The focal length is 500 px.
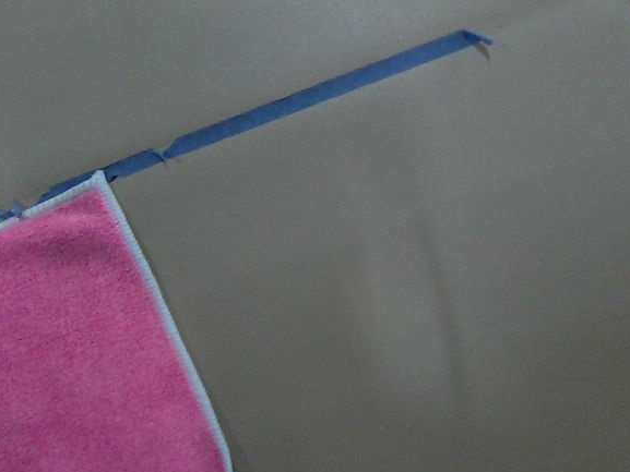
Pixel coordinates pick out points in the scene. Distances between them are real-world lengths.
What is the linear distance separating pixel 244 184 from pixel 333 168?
51 mm

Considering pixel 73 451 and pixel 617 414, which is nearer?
pixel 617 414

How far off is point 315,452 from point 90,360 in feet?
0.456

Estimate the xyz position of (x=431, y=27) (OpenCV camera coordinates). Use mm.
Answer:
(63, -113, 271)

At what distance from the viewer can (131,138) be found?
0.289 m

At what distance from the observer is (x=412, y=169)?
0.902 feet

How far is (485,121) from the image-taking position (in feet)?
0.887

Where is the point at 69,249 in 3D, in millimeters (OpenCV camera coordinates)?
(-142, 8, 290)

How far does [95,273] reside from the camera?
292 mm

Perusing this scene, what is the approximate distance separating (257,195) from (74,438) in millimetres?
177

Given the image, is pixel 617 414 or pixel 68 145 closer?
pixel 617 414

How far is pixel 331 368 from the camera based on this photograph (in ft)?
0.926

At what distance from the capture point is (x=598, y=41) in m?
0.264

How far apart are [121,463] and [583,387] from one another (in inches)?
10.21

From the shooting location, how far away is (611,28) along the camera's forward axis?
0.263 meters

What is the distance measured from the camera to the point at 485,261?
27.3 cm

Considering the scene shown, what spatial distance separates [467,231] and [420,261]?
0.097 ft

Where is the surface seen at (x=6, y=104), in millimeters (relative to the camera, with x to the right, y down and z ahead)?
(-183, -78, 296)

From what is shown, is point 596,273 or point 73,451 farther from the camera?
point 73,451

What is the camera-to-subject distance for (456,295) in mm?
275

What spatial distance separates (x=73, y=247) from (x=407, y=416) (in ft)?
0.693
